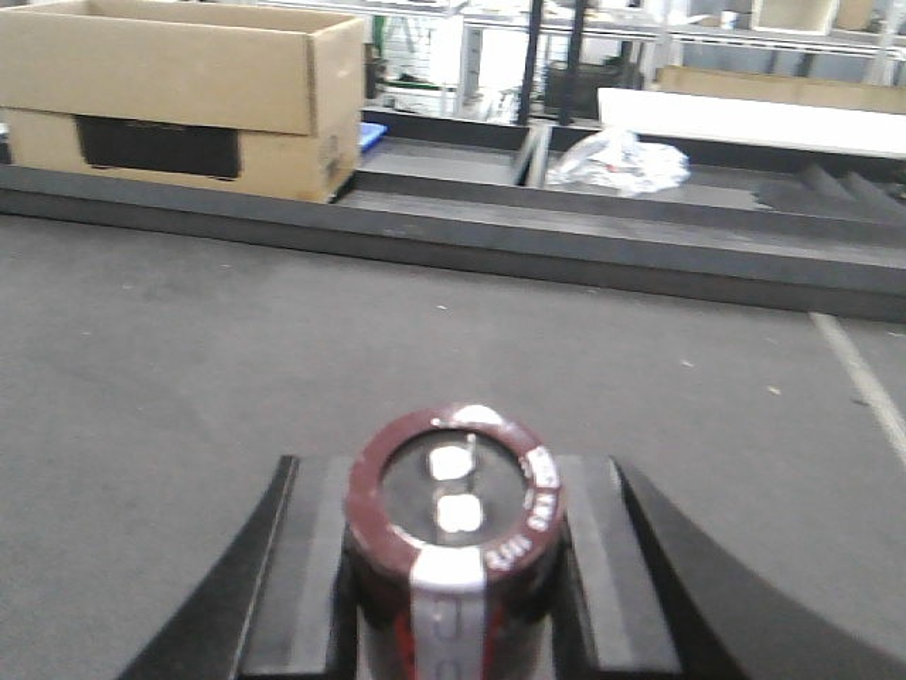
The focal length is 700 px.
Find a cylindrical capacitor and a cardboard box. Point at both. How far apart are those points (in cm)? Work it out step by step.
Cylindrical capacitor: at (455, 499), depth ≈ 9.4 cm
Cardboard box: at (228, 98), depth ≈ 96.6 cm
Offset across the image ≈ 44.8 cm
Depth offset = 96.6 − 9.4 = 87.2 cm
Total distance = √(offset across the image² + depth offset²) = √(44.8² + 87.2²) = 98.0 cm
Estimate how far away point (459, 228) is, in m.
0.970
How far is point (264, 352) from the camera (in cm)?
79.5
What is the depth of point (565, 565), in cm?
9.1
